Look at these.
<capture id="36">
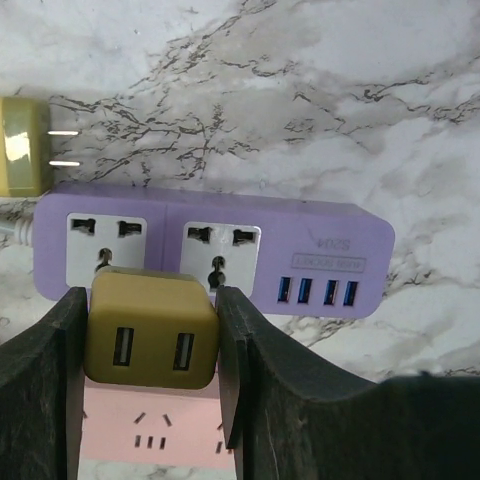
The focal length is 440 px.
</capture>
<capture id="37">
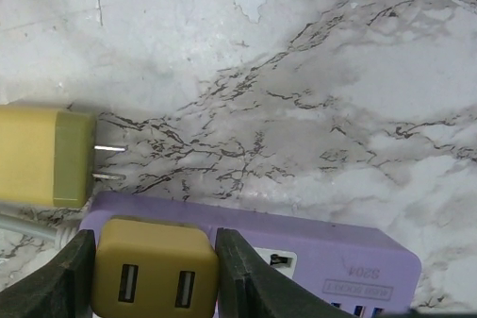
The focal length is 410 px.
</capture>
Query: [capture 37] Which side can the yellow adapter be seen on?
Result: Left
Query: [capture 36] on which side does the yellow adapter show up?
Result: Left
